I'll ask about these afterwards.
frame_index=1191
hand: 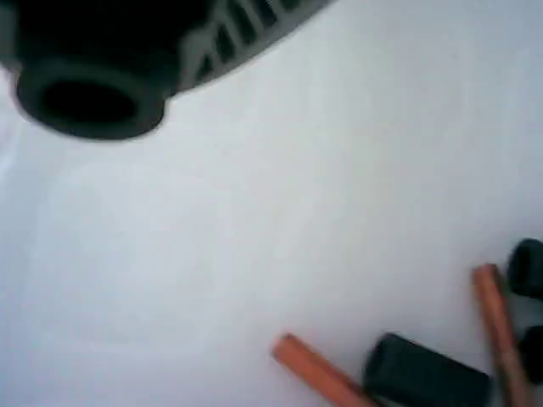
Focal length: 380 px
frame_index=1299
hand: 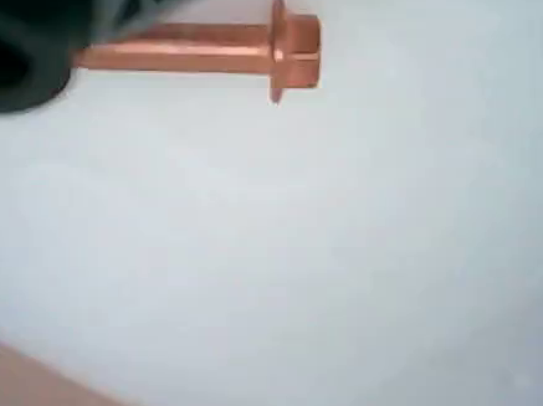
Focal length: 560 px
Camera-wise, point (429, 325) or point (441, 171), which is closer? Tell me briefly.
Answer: Point (441, 171) is the nearer one.
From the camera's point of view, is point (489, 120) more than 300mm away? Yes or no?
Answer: no
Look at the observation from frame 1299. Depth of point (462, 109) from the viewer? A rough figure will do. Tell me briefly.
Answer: Roughly 147mm from the viewpoint.
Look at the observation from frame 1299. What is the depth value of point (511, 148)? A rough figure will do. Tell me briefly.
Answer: 152mm, roughly.
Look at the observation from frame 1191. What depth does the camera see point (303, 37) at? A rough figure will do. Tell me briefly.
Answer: It's about 236mm away.
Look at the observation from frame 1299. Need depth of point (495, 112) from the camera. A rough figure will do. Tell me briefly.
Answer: About 147mm from the camera.
